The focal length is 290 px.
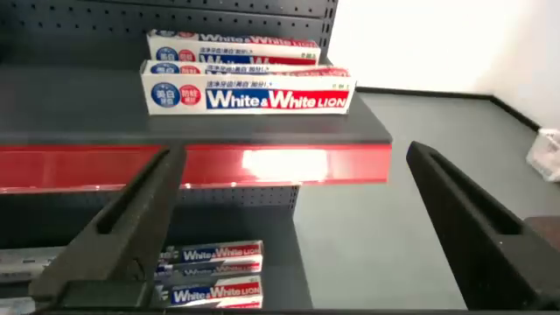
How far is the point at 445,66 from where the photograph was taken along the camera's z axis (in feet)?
8.12

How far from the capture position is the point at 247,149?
0.883 feet

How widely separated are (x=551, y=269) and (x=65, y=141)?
0.31m

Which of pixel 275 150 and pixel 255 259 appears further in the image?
pixel 255 259

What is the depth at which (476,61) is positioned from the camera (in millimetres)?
2469

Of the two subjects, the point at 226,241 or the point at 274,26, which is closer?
the point at 274,26

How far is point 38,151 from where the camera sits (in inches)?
9.39

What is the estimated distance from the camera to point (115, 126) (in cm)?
26.5

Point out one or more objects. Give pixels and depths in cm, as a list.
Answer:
- white-red-blue boxes [249,92]: 29.2 cm

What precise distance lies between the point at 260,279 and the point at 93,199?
0.44 m

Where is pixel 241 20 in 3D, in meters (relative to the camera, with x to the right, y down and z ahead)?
(-0.062, -0.226, 0.470)

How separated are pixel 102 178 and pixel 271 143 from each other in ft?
0.51

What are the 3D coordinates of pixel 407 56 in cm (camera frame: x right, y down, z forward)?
(107.1, -83.9, 236.5)

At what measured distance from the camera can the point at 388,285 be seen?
47.41 inches

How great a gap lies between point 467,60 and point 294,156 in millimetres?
2841

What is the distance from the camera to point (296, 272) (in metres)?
0.62

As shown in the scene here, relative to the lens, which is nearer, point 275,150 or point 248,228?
point 275,150

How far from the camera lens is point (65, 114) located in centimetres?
27.4
